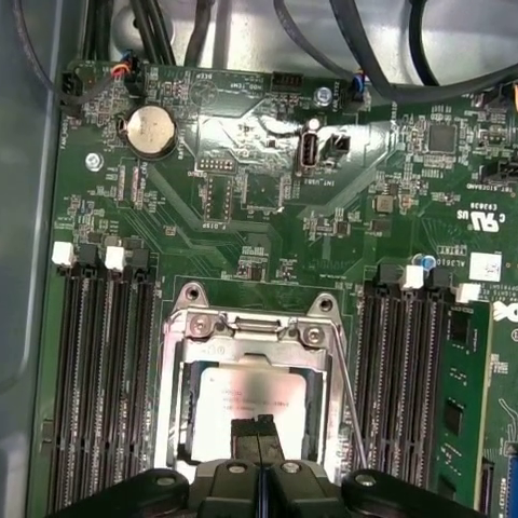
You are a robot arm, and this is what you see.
The chip at pixel [441, 134] is roughly 1.2 centimeters across.
The image puts the chip at pixel [441, 134] at a depth of 18.0 centimeters.
